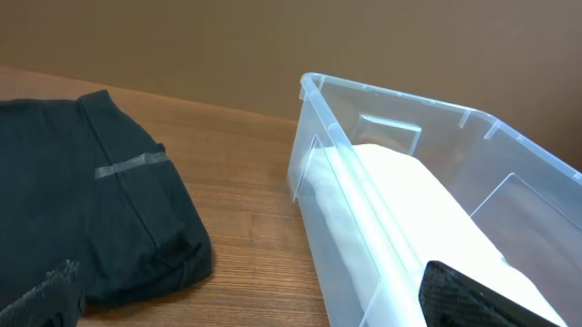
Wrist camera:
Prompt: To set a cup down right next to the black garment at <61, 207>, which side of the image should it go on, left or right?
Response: Left

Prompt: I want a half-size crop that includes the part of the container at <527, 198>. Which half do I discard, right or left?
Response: Left

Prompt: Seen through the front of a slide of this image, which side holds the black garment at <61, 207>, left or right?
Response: Left

